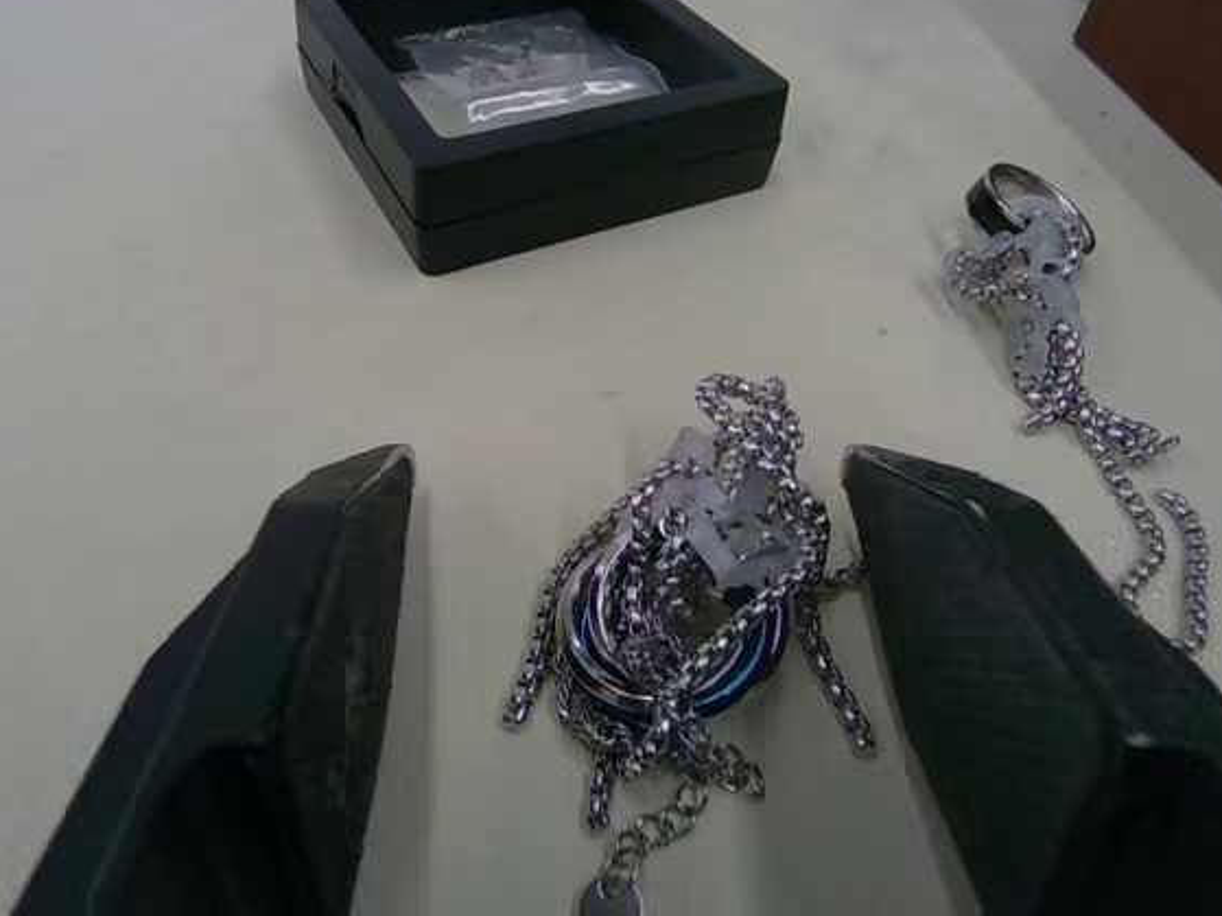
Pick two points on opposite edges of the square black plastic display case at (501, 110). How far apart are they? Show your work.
True span ≈ 7.8 cm
Edges: (336, 135), (773, 71)
Apparent span = √((773 - 336)² + (135 - 71)²) = 442 px
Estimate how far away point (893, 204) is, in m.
0.156
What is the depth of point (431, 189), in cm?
12.5
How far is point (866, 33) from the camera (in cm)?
20.5
